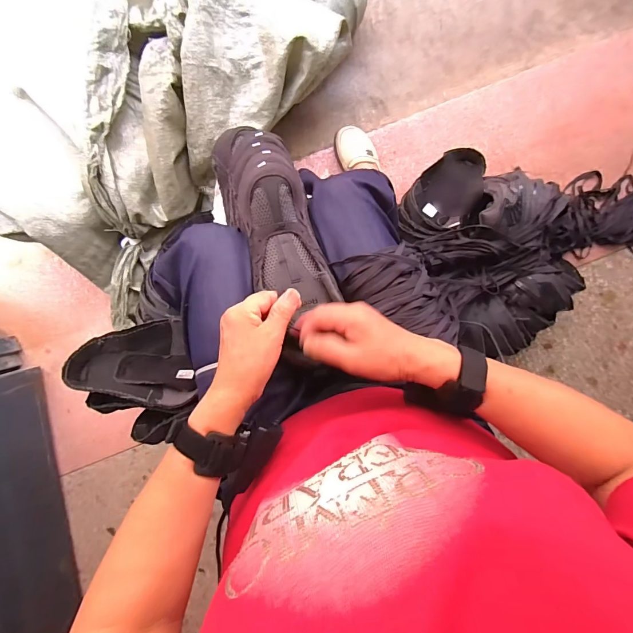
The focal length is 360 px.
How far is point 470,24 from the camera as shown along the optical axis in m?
0.898

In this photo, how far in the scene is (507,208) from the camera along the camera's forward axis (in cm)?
65.8

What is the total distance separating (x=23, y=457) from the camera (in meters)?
0.774

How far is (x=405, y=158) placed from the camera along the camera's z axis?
0.890m

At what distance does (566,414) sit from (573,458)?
34mm

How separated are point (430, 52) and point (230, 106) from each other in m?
0.556

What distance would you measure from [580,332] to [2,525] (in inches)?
54.86

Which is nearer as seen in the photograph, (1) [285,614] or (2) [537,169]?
(1) [285,614]

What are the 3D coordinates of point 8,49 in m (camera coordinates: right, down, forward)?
(-0.871, -0.755, 1.017)

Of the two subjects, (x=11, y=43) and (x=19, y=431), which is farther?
(x=11, y=43)

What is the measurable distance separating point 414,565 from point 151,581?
207 millimetres

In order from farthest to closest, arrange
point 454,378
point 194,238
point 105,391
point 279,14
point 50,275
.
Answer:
point 50,275 → point 279,14 → point 105,391 → point 194,238 → point 454,378

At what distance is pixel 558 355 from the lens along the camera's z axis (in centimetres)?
96.2

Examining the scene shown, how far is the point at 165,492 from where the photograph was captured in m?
0.289

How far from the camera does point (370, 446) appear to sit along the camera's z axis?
0.261 meters

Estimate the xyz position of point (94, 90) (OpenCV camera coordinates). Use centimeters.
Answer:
(-42.8, -43.5, 69.2)

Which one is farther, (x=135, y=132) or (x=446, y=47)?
(x=446, y=47)

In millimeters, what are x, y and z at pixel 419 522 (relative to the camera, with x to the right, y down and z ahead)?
(52, 103, 180)

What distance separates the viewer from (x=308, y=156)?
0.879 meters

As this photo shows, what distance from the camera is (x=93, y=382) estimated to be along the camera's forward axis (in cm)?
58.5

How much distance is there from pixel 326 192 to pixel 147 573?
422 mm

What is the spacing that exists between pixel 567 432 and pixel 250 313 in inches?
11.07

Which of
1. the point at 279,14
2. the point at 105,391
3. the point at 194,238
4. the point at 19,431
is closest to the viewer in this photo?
the point at 194,238
